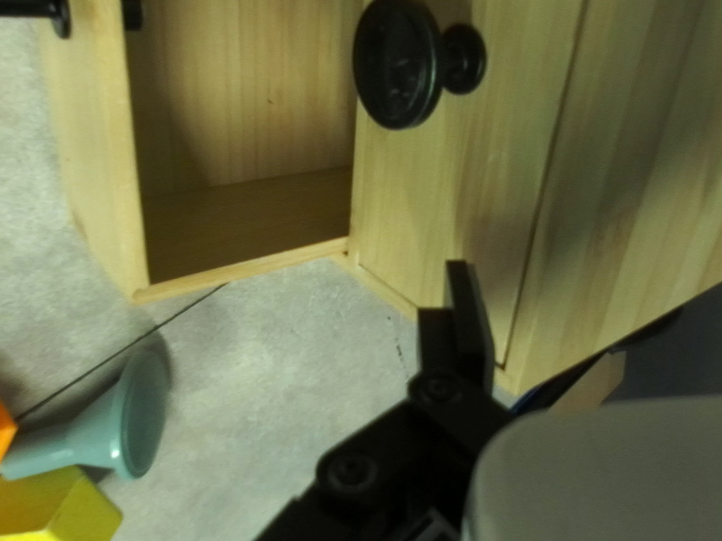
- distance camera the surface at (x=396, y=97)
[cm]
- I'd say 14.9 cm.
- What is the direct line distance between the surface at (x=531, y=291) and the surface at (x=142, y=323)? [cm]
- Straight line: 18.7 cm.
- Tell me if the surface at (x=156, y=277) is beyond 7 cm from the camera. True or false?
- true
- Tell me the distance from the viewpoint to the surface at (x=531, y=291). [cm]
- It's 14.9 cm away.
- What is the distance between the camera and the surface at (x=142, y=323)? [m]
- Close to 0.271 m.
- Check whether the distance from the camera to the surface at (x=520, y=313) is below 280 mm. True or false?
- true
